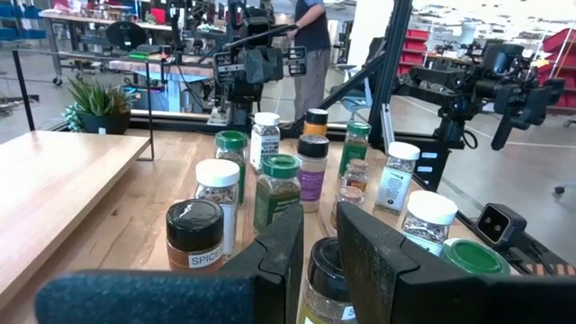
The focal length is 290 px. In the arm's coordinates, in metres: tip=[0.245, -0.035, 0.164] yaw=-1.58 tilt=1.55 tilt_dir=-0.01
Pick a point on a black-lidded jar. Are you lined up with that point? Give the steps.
Black-lidded jar: at (327, 305)
Where the gripper would land if it went straight down: below the image
Offset right in the image ≈ 0.026 m
Offset up in the image ≈ 0.052 m
Image right, in the arm's axes = (cos(yaw), sin(yaw)) = (cos(-1.58), sin(-1.58)) = (-0.009, -1.000)
Image up, in the arm's axes = (-sin(yaw), cos(yaw)) = (1.000, -0.009)
Move = offset right × image right + offset up × image up = 0.026 × (-0.009, -1.000) + 0.052 × (1.000, -0.009) = (0.052, -0.026) m
New position = tip + move = (0.245, -0.035) + (0.052, -0.026) = (0.297, -0.061) m
Distance to move = √(0.052² + (-0.026)²) = 0.058 m
Lined up (within 0.02 m)? 0.058 ≥ 0.02, so no
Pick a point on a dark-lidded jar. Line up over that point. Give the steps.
Dark-lidded jar: at (194, 216)
Where the gripper would land if it went straight down: below the image
Offset right in the image ≈ -0.078 m
Offset up in the image ≈ 0.104 m
Image right, in the arm's axes = (cos(yaw), sin(yaw)) = (cos(-1.58), sin(-1.58)) = (-0.009, -1.000)
Image up, in the arm's axes = (-sin(yaw), cos(yaw)) = (1.000, -0.009)
Move = offset right × image right + offset up × image up = -0.078 × (-0.009, -1.000) + 0.104 × (1.000, -0.009) = (0.105, 0.077) m
New position = tip + move = (0.245, -0.035) + (0.105, 0.077) = (0.350, 0.042) m
Distance to move = √(0.105² + 0.077²) = 0.130 m
Lined up before moving (within 0.02 m)? 0.130 ≥ 0.02, so no
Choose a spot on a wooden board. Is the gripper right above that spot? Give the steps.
Wooden board: at (63, 167)
Where the gripper would land if it went straight down: below the image
Offset right in the image ≈ -0.311 m
Offset up in the image ≈ 0.272 m
Image right, in the arm's axes = (cos(yaw), sin(yaw)) = (cos(-1.58), sin(-1.58)) = (-0.009, -1.000)
Image up, in the arm's axes = (-sin(yaw), cos(yaw)) = (1.000, -0.009)
Move = offset right × image right + offset up × image up = -0.311 × (-0.009, -1.000) + 0.272 × (1.000, -0.009) = (0.275, 0.309) m
New position = tip + move = (0.245, -0.035) + (0.275, 0.309) = (0.520, 0.274) m
Distance to move = √(0.275² + 0.309²) = 0.414 m
Lined up (within 0.02 m)? 0.414 ≥ 0.02, so no
